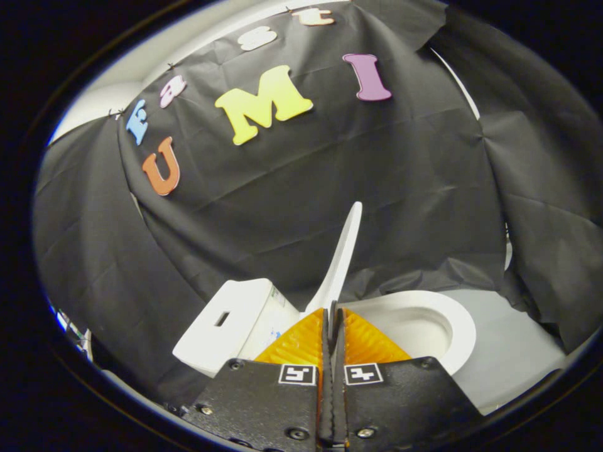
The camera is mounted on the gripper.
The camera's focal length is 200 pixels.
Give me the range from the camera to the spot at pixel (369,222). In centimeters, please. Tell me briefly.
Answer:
From where the picture was taken, the spot at pixel (369,222) is about 92.4 cm away.
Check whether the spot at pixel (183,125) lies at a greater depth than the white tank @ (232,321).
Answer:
yes
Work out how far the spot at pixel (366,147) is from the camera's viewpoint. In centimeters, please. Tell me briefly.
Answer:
The spot at pixel (366,147) appears at a camera distance of 76.5 cm.
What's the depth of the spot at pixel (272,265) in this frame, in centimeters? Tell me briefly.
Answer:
The spot at pixel (272,265) has a depth from the camera of 115.7 cm.
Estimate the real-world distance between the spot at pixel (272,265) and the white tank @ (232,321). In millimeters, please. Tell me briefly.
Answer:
The spot at pixel (272,265) and the white tank @ (232,321) are 736 mm apart.
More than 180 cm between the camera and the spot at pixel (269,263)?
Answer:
no
